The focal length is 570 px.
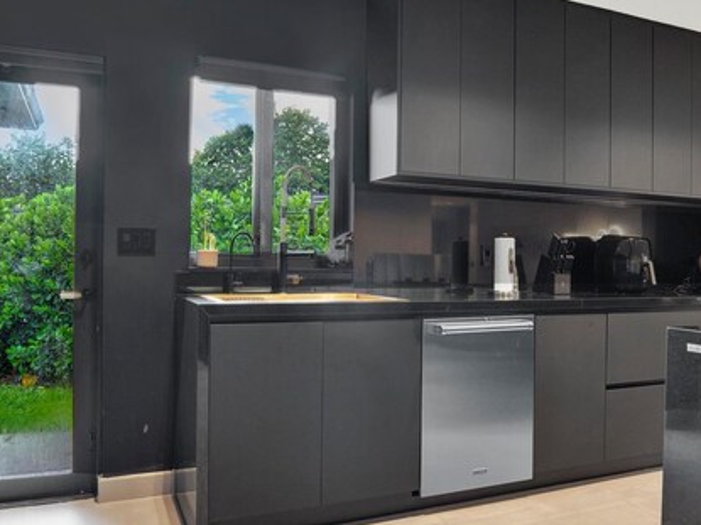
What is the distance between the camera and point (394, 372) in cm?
227

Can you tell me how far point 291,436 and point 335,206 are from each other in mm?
1272

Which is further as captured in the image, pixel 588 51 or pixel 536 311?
pixel 588 51

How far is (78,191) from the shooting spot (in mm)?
2441

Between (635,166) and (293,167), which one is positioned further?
(635,166)

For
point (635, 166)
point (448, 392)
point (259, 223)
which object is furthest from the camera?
point (635, 166)

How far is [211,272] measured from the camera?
8.46 ft

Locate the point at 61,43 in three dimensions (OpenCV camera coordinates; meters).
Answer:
(-1.23, -0.94, 2.32)

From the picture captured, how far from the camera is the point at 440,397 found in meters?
2.36

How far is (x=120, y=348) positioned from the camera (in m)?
2.41

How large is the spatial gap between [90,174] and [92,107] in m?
0.30

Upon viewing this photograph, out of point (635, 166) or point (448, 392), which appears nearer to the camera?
point (448, 392)

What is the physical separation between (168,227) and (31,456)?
3.85 ft

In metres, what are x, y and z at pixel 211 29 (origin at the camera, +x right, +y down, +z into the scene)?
(-0.66, -1.10, 2.62)

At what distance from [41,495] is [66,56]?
1.90 meters

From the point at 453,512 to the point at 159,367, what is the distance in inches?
55.6

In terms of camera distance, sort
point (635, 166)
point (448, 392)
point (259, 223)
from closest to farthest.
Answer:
1. point (448, 392)
2. point (259, 223)
3. point (635, 166)

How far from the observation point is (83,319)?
2456 mm

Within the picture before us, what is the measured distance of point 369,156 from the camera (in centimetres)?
293

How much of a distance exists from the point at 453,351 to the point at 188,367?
3.56 ft

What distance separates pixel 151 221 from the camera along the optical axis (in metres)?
2.46

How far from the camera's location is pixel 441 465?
2.37 m

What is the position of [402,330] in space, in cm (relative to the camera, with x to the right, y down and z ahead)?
(20, 27, 229)
